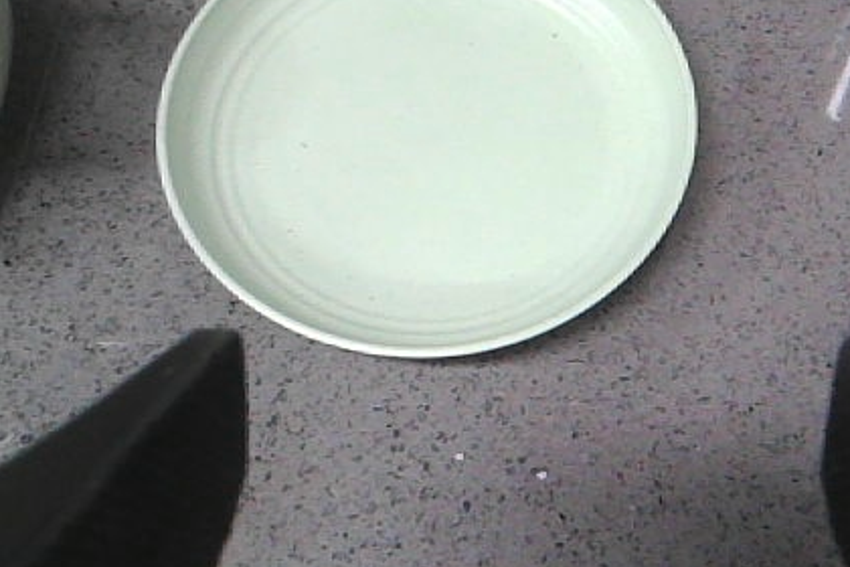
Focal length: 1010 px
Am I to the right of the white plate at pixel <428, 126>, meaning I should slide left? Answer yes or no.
Yes
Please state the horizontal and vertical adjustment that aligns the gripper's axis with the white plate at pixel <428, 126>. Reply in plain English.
To center the white plate at pixel <428, 126> on the tool axis, the gripper moves 4.4 centimetres to the left and 5.9 centimetres down.
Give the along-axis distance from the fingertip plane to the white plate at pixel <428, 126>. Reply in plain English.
To be level with the white plate at pixel <428, 126>, the gripper must still advance 26.9 centimetres.
